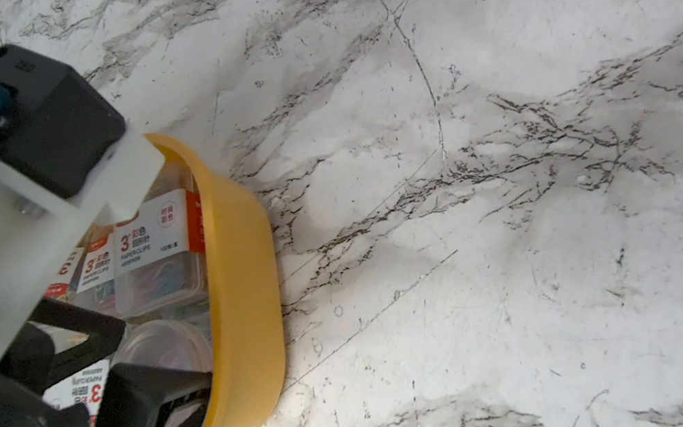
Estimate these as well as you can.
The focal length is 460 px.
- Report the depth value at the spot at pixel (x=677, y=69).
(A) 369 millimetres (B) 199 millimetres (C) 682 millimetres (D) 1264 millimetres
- B
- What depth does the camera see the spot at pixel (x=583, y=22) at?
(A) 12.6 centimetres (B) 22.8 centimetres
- B
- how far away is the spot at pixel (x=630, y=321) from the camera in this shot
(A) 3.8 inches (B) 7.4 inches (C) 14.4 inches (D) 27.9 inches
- B
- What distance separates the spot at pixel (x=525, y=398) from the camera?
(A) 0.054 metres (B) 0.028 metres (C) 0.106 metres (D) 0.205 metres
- D
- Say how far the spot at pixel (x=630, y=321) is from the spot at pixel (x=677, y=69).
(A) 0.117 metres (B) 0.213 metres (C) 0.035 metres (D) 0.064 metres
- A
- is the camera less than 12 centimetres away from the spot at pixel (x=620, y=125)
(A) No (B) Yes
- A
